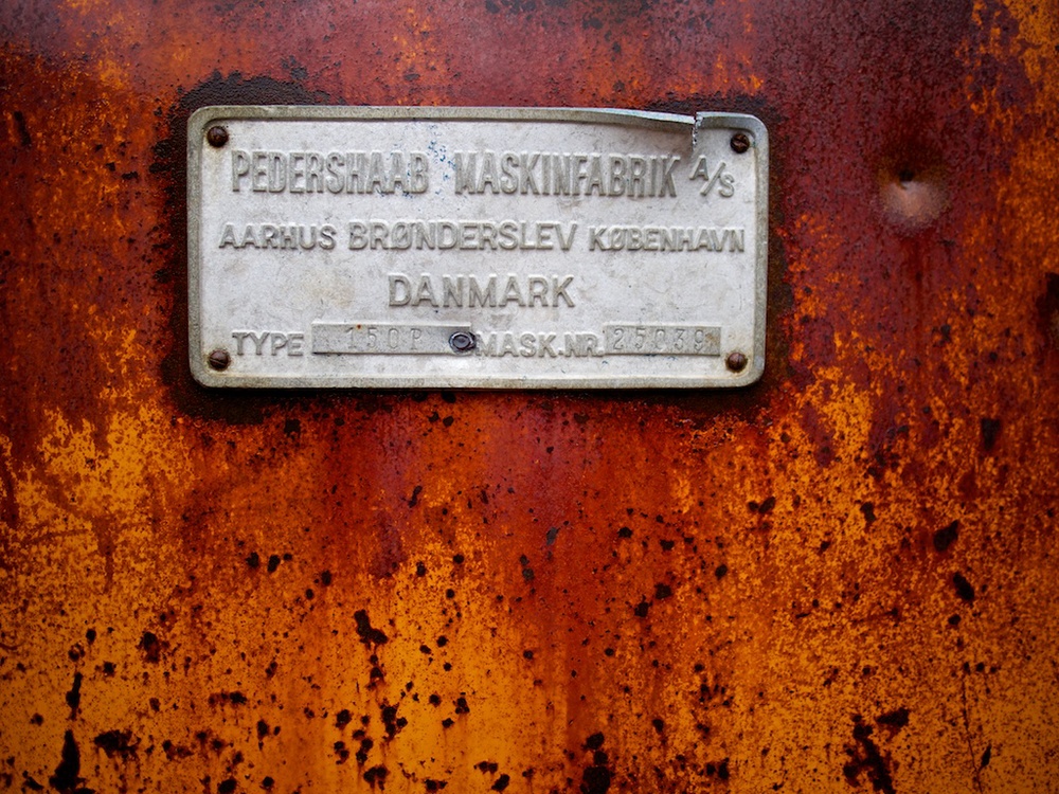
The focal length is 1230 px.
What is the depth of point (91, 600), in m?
0.258
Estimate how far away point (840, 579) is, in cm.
26.1
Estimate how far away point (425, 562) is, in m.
0.259
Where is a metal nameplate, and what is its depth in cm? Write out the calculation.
Pixel: (476, 247)
Edge pixels: (187, 242), (764, 251)
Apparent size = sqrt((764 - 187)**2 + (251 - 242)**2) = 577 px
Physical size ~ 12.0 cm
Distance from the camera = focal length * physical size / apparent size = 1230 * 12.0 / 577 = 25.6 cm
